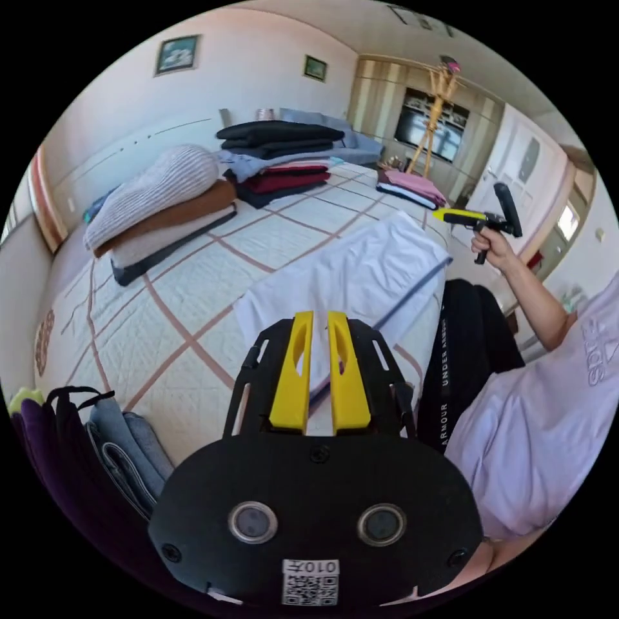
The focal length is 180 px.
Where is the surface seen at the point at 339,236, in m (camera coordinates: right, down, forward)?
(0.066, -0.190, 0.403)

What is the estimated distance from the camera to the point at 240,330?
0.25m

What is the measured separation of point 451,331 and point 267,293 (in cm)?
43.4

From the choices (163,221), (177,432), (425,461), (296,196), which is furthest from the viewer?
(296,196)

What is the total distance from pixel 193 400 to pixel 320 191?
717mm

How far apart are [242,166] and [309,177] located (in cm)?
24.6

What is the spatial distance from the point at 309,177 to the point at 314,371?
0.62 m

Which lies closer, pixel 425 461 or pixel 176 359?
pixel 425 461

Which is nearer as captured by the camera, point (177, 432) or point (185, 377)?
point (177, 432)

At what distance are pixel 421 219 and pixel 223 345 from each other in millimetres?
744

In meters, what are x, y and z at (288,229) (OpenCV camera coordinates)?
(-0.056, -0.211, 0.407)

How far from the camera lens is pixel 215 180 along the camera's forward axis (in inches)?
12.40

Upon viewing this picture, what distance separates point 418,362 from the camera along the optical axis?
26.3cm

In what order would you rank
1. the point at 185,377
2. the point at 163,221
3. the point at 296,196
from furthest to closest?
the point at 296,196 → the point at 163,221 → the point at 185,377

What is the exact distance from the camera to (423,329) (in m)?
0.29

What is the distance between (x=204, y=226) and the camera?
370 mm

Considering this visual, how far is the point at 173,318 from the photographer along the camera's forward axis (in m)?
0.26

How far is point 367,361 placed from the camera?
0.09m

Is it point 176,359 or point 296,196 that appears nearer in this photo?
point 176,359

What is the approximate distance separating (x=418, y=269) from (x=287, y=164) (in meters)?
0.47

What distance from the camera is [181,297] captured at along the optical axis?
0.917ft

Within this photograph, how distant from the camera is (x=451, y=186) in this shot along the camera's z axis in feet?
7.08

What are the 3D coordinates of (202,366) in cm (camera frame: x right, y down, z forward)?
(-15.1, 6.9, 21.9)
